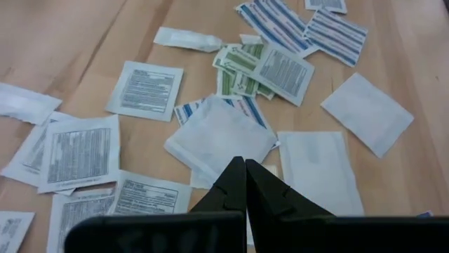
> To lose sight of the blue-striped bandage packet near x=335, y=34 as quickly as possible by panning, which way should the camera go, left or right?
left
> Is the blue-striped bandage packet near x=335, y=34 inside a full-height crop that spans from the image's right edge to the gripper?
yes
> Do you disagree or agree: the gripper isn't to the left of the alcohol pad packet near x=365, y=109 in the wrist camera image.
disagree
